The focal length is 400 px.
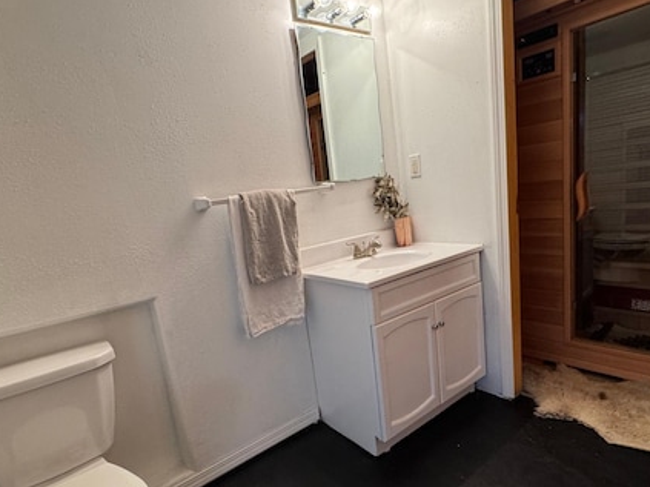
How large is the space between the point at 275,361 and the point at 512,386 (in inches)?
47.2

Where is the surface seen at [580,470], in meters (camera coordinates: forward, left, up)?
(1.51, -0.99, -0.88)

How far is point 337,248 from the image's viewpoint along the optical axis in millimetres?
2051

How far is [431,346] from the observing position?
1.76m

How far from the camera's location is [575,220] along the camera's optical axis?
7.16ft

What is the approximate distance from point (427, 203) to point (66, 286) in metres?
1.70

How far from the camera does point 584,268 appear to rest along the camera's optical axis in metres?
2.22

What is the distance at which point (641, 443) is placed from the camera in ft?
5.23

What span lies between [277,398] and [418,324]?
756mm

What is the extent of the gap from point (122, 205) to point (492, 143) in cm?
159

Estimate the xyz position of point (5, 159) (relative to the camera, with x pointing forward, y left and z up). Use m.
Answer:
(1.26, 1.00, 0.26)

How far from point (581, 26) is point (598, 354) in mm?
1673

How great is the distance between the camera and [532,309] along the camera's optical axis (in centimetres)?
238

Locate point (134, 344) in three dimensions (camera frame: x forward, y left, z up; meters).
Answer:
(1.52, 0.74, -0.40)

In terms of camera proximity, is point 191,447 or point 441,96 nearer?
point 191,447

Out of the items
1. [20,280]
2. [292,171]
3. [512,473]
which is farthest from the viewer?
[292,171]

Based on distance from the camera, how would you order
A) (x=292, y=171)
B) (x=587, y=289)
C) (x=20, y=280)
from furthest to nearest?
(x=587, y=289) > (x=292, y=171) > (x=20, y=280)

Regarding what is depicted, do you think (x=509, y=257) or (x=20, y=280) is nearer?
(x=20, y=280)

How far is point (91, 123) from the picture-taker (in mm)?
1396

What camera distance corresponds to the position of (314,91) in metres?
1.96

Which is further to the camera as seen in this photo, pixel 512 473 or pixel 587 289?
pixel 587 289

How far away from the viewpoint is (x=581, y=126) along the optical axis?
2119 millimetres

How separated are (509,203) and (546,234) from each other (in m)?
0.56
